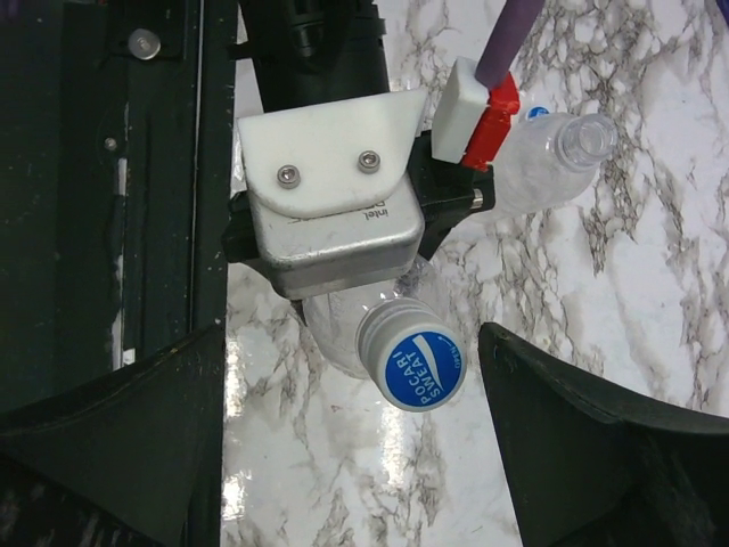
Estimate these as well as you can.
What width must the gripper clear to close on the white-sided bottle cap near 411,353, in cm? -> 3.8 cm
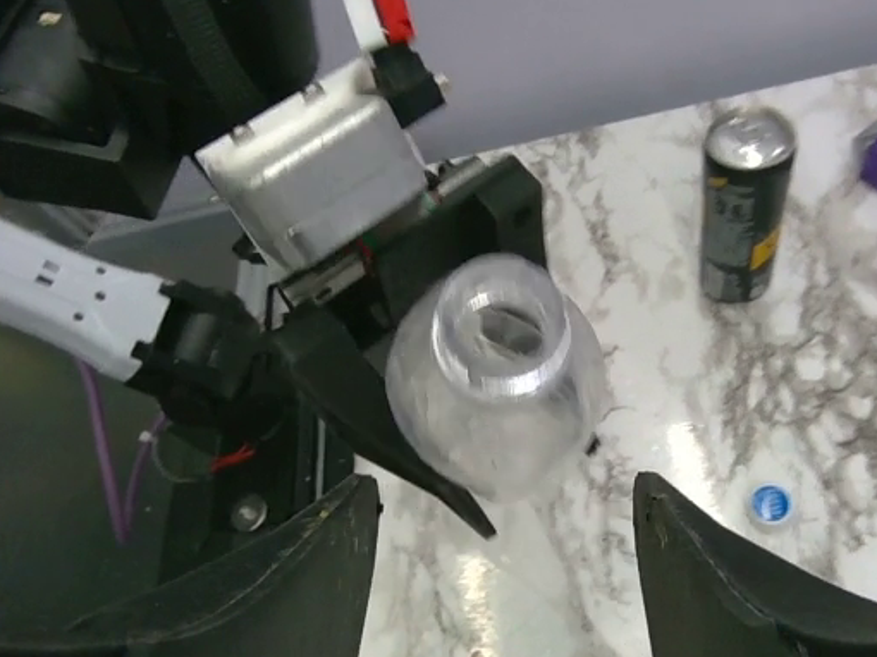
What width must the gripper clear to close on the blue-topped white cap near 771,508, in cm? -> 3.0 cm
